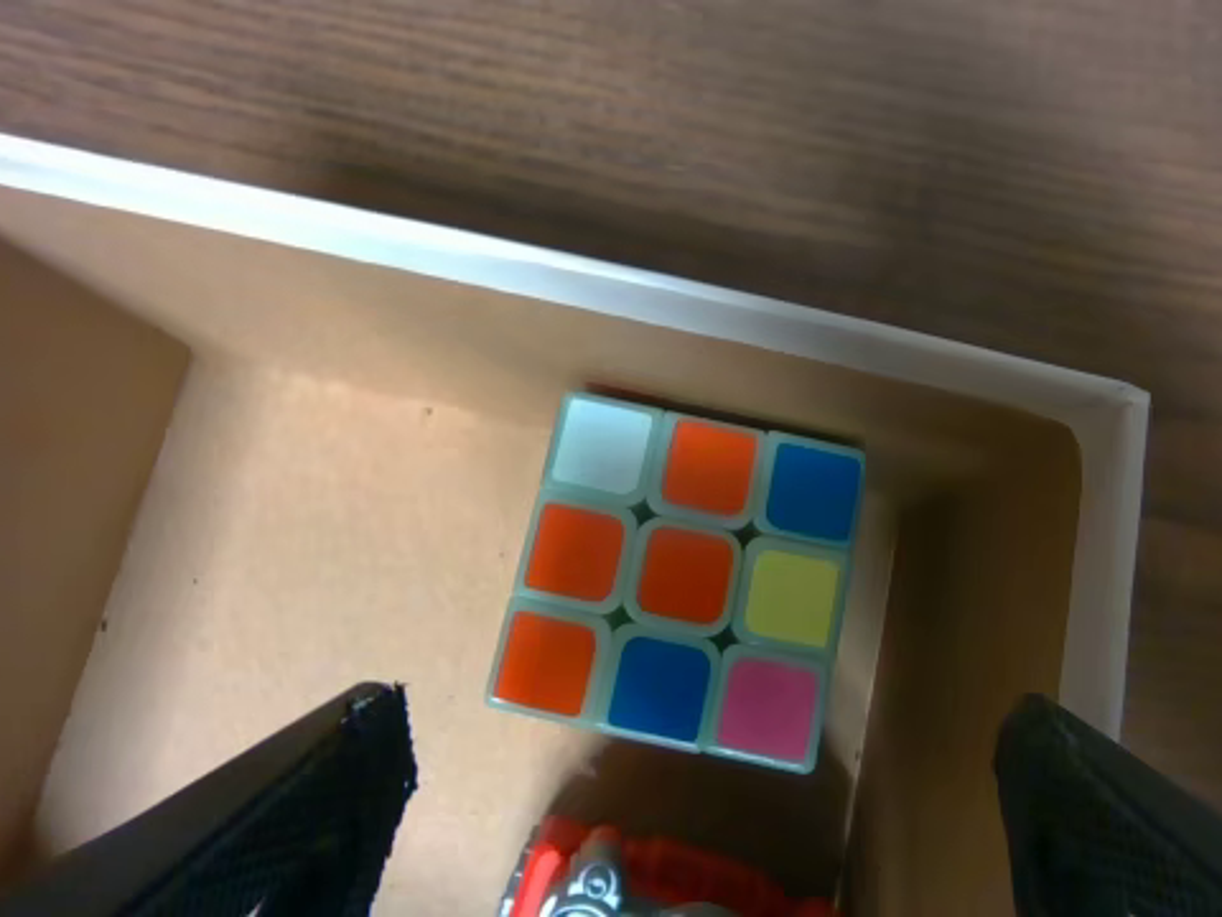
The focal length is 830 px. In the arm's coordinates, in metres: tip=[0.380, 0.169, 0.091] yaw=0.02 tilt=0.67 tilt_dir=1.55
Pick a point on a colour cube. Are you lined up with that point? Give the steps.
Colour cube: at (683, 574)
Spot straight below the gripper: (687, 728)
Gap right in the image ≈ -0.001 m
Gap up in the image ≈ 0.025 m
Image right, in the arm's axes = (cos(yaw), sin(yaw)) = (cos(0.02), sin(0.02)) = (1.000, 0.020)
Image up, in the arm's axes = (-sin(yaw), cos(yaw)) = (-0.020, 1.000)
Move = gap right × image right + gap up × image up = -0.001 × (1.000, 0.020) + 0.025 × (-0.020, 1.000) = (-0.002, 0.025) m
Target = tip + move = (0.380, 0.169) + (-0.002, 0.025) = (0.378, 0.194) m
Length of the move = √((-0.002)² + 0.025²) = 0.025 m
Lined up (within 0.02 m)? 0.025 ≥ 0.02, so no
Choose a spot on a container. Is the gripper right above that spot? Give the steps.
Container: at (230, 378)
Spot straight below the gripper: (687, 728)
Gap right in the image ≈ -0.111 m
Gap up in the image ≈ 0.076 m
Image right, in the arm's axes = (cos(yaw), sin(yaw)) = (cos(0.02), sin(0.02)) = (1.000, 0.020)
Image up, in the arm's axes = (-sin(yaw), cos(yaw)) = (-0.020, 1.000)
Move = gap right × image right + gap up × image up = -0.111 × (1.000, 0.020) + 0.076 × (-0.020, 1.000) = (-0.113, 0.074) m
Target = tip + move = (0.380, 0.169) + (-0.113, 0.074) = (0.267, 0.243) m
Length of the move = √((-0.113)² + 0.074²) = 0.135 m
Lined up (within 0.02 m)? 0.135 ≥ 0.02, so no
